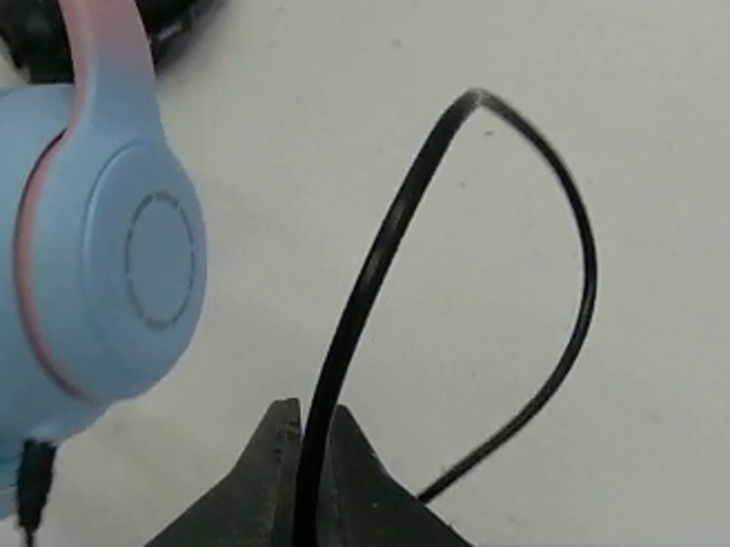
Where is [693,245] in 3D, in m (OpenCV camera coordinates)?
(0.179, -0.015, 0.489)

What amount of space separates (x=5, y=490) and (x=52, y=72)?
1.334 ft

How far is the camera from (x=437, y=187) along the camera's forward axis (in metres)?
0.529

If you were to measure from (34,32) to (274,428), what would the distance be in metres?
0.505

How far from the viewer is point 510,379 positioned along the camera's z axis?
1.461 ft

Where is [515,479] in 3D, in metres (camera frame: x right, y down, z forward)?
(0.070, 0.096, 0.413)

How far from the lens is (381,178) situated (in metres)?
0.536

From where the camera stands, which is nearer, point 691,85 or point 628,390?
point 628,390

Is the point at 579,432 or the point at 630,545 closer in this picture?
the point at 630,545

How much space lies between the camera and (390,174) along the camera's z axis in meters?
0.538

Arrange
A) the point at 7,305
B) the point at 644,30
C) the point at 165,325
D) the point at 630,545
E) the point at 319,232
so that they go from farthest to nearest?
the point at 644,30, the point at 319,232, the point at 630,545, the point at 165,325, the point at 7,305

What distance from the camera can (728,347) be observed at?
1.470 ft

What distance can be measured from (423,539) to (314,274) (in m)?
0.409

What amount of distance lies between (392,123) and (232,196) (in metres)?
0.114

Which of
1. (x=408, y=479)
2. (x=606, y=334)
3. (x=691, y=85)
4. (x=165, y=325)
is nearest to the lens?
(x=165, y=325)

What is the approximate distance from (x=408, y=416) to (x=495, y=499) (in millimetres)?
59

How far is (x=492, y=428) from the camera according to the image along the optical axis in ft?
1.411

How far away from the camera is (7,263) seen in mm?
184

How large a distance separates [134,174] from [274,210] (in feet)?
1.061

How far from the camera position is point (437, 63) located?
1.963 feet

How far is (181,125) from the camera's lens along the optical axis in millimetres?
580

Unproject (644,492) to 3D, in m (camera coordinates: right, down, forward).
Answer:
(0.127, 0.100, 0.405)

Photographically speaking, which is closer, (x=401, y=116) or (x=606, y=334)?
(x=606, y=334)
